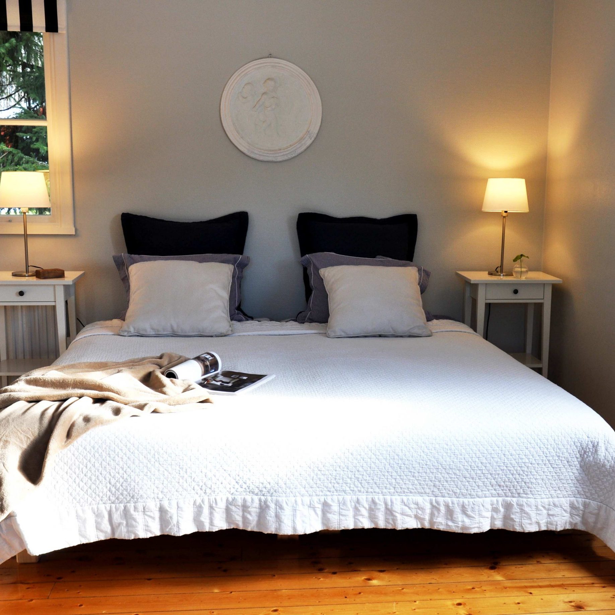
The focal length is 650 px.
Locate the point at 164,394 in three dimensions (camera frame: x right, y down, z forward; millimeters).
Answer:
(-490, 297, 2211)

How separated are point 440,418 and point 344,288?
1247 mm

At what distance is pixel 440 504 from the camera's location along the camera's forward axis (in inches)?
79.5

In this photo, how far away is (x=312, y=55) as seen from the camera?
3.76 metres

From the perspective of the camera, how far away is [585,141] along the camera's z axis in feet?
11.4

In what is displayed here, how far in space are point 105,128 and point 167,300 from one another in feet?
4.12

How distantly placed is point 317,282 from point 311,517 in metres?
1.70

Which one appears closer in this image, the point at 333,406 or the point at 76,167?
the point at 333,406

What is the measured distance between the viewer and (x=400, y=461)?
2.00 meters

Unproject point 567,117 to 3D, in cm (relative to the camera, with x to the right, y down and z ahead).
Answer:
(149, -108, 369)

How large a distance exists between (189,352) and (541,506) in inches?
60.2

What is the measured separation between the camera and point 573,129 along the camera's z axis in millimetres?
3619

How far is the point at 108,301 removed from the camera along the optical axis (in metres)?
3.87

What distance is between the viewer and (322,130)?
12.5 feet

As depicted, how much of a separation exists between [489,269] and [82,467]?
113 inches

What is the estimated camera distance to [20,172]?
341 centimetres

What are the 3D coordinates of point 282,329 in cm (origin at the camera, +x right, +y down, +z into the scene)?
(-13, 11, 328)

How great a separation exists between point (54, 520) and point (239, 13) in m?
2.95

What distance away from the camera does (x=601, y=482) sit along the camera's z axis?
204 centimetres
